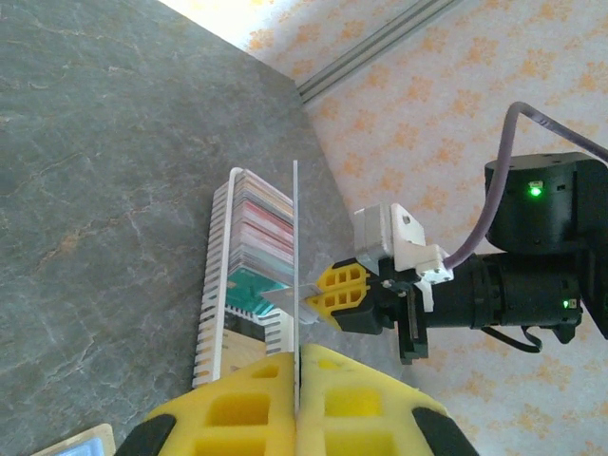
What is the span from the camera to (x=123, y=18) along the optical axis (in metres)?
0.43

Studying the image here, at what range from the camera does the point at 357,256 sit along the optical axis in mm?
242

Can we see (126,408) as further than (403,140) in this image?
No

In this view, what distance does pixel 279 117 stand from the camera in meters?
0.68

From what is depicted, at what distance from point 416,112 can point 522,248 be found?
1.818 feet

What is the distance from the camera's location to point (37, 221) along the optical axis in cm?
26.9

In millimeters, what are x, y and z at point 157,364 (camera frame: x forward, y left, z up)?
(300, 115, -109)

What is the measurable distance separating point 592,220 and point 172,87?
445mm

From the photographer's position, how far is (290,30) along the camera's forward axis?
0.67m

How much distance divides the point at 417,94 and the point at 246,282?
574 millimetres

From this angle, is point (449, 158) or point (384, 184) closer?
point (449, 158)

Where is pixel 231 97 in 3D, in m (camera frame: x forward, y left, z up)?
(0.568, 0.104, 0.200)

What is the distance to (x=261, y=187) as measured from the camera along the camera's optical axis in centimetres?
42.7

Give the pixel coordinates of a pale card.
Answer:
[282,301]

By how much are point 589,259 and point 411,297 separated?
0.385 feet

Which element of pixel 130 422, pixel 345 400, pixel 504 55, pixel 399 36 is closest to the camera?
pixel 345 400

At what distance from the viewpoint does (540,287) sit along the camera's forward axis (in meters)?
0.26

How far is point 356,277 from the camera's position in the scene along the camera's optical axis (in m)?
0.31
